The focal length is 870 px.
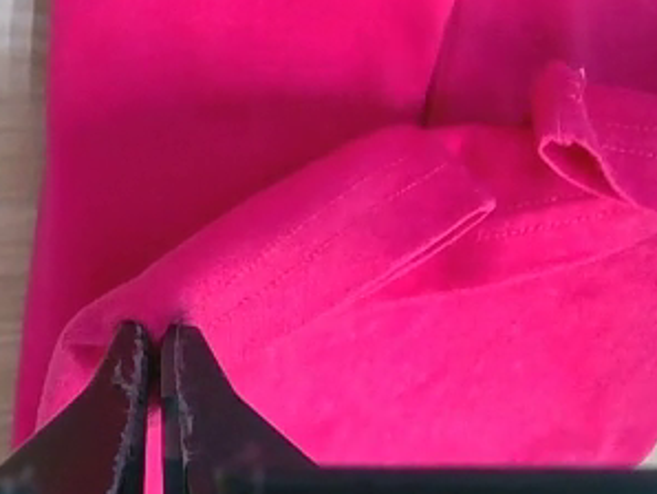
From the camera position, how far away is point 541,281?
0.264 m

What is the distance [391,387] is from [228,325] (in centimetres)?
10.3

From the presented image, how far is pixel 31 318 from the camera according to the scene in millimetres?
212

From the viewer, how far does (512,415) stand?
0.957 ft

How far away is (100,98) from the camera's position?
0.195 metres

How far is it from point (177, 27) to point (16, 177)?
0.176 feet

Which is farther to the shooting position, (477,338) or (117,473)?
(477,338)

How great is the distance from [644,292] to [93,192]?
0.168 meters

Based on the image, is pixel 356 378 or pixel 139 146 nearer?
pixel 139 146

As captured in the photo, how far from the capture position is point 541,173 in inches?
9.10

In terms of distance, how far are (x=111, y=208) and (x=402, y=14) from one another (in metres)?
0.091

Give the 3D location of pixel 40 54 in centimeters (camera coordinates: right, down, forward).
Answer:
(-6.7, -4.5, 19.5)

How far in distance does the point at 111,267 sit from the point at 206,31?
6.2 centimetres

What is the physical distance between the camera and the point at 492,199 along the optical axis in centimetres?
22.1

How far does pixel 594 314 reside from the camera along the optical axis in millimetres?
278

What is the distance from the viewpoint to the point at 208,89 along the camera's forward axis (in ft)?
0.682

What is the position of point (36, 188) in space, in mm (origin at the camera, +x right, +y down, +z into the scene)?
(-72, -15, 207)

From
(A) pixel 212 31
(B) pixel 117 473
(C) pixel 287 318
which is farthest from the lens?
(A) pixel 212 31

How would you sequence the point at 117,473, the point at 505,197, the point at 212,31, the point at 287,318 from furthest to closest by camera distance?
the point at 505,197 → the point at 212,31 → the point at 287,318 → the point at 117,473

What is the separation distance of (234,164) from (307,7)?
4.2 cm

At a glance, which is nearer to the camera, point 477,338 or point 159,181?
point 159,181

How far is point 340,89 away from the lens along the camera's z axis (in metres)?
0.228

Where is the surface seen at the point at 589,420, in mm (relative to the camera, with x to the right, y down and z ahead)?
(85, 57, 305)
